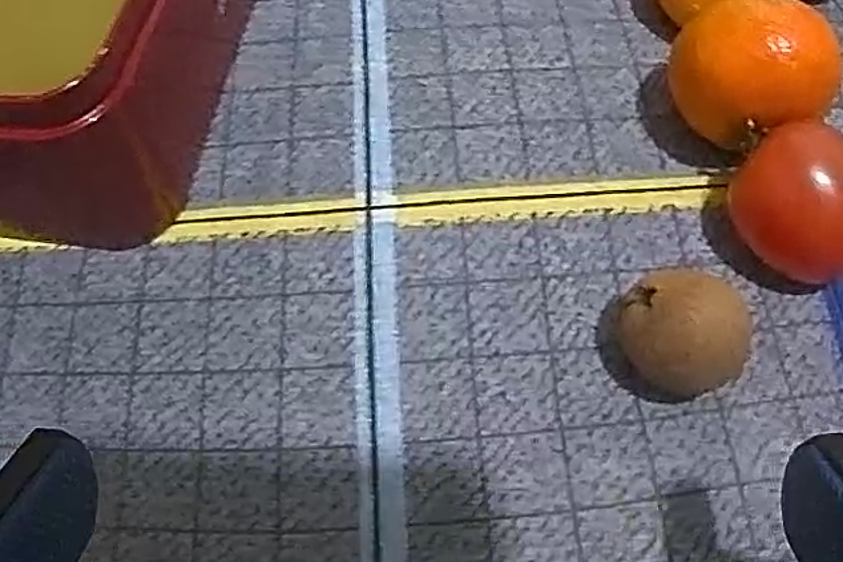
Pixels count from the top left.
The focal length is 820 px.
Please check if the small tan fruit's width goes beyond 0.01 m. yes
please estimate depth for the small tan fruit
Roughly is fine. about 0.14 m
